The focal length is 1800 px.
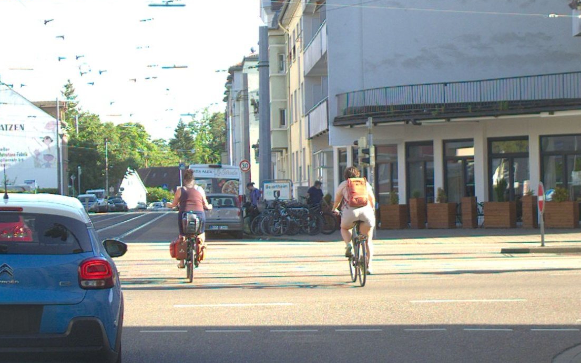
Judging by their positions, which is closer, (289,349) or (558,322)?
(289,349)

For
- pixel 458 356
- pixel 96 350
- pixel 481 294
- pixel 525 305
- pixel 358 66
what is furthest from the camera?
pixel 358 66

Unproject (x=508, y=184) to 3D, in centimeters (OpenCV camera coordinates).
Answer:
(736, 10, 6111)

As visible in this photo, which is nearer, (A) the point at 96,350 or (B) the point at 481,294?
(A) the point at 96,350

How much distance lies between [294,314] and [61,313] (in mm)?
9108

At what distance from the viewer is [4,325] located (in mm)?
12127

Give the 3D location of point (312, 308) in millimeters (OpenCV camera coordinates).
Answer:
(267, 1572, 22402)

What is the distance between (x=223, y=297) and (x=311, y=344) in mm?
7538

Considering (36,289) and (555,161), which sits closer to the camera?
(36,289)

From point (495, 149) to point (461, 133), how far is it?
6.38 feet

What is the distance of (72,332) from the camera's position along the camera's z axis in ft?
40.1

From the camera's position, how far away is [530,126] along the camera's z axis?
60.2 metres

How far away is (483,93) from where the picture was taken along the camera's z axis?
6479 centimetres

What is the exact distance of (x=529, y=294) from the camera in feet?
80.8

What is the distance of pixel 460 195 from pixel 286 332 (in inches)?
1579

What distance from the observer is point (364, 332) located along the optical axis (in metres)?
19.0

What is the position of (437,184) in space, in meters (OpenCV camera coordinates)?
(5.21, 0.12, 63.92)

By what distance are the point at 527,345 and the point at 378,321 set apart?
298cm

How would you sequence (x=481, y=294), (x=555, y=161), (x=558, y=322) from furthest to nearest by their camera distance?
1. (x=555, y=161)
2. (x=481, y=294)
3. (x=558, y=322)

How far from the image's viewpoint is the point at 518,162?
2427 inches

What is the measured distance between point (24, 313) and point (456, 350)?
5969mm

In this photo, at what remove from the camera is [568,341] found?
17.9m

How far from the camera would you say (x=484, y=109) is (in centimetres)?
5740
